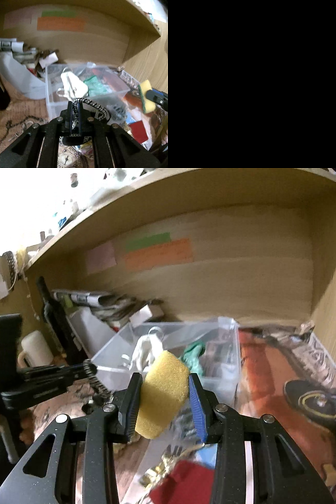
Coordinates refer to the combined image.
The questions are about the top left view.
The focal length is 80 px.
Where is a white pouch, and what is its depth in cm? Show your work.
Position in the image: (73, 85)
Edges: (62, 82), (87, 93)
Apparent size = √((87 − 62)² + (93 − 82)²) = 27 px
True size ≈ 8.3 cm
Distance = focal length × true size / apparent size = 80 × 8.3 / 27 = 24.6 cm
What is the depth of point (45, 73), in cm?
20.6
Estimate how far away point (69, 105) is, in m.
0.10
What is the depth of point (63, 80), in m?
0.23
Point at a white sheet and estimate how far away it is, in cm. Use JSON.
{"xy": [14, 72], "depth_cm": 19.4}
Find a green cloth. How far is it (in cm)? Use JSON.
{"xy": [95, 86], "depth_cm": 27.2}
